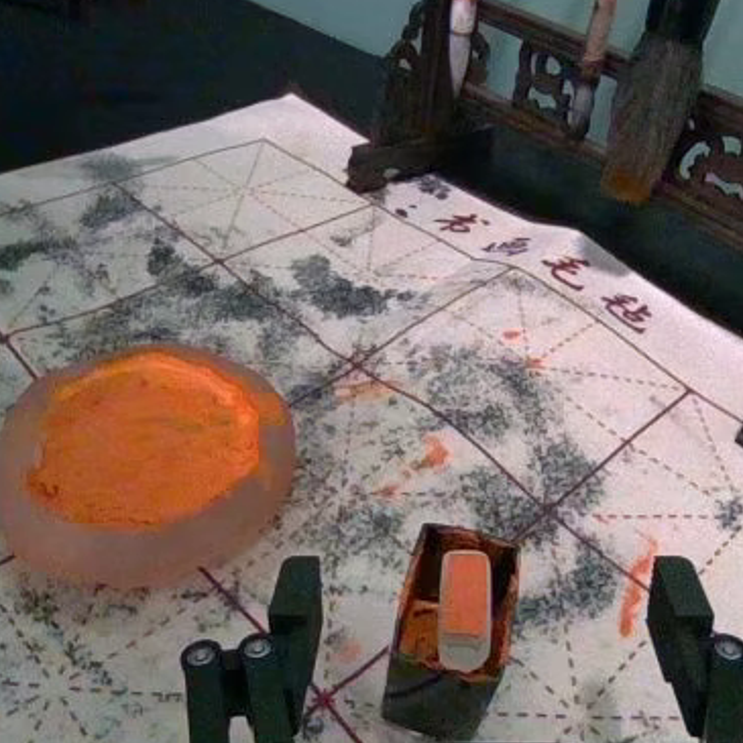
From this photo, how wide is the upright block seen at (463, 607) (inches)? About 0.5 inches.
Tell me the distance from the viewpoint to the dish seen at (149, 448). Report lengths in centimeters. About 26.1 centimeters.
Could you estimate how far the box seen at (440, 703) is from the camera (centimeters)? About 19.3 centimeters.
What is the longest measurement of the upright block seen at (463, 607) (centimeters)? About 2.6 centimeters.
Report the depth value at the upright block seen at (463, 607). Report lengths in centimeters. About 17.3 centimeters.
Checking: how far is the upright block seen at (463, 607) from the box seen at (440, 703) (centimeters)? About 3.6 centimeters.
